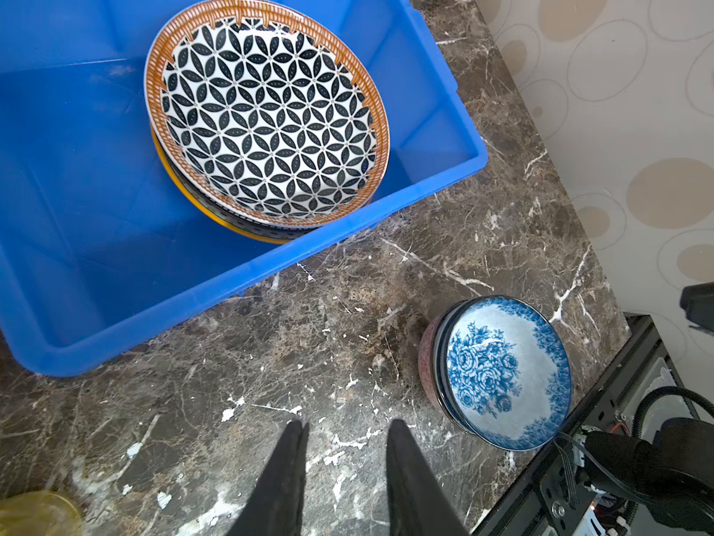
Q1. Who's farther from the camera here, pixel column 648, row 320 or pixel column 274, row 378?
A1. From the camera's viewpoint, the farther of pixel column 648, row 320 and pixel column 274, row 378 is pixel column 648, row 320.

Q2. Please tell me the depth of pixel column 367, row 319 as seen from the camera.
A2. From the look of it, pixel column 367, row 319 is 313 mm from the camera.

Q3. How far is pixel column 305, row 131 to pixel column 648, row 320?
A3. The distance of pixel column 305, row 131 from pixel column 648, row 320 is about 660 mm.

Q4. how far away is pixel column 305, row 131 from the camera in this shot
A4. From where the picture was taken, pixel column 305, row 131 is about 291 mm away.

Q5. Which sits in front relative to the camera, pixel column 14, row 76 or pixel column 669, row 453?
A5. Of pixel column 14, row 76 and pixel column 669, row 453, nearest the camera position is pixel column 14, row 76.

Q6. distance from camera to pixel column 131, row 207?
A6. Along the camera's viewing axis, pixel column 131, row 207 is 235 mm out.

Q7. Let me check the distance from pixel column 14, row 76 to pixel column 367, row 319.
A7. As the crow flies, pixel column 14, row 76 to pixel column 367, row 319 is 344 mm.

